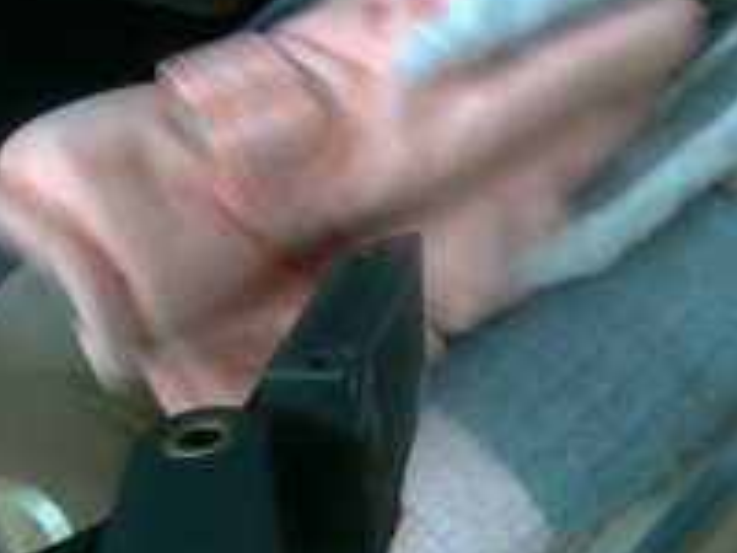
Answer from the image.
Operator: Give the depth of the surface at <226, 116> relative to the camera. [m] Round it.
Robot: Estimated at 0.18 meters.
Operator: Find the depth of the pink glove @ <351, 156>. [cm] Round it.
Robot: Its depth is about 18 centimeters.
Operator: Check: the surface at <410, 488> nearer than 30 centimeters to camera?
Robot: Yes
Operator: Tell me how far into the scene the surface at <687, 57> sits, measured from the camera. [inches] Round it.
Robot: 8 inches, roughly.
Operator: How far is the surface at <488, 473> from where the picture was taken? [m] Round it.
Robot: Maybe 0.19 meters.
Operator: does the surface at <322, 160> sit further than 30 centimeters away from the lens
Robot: No
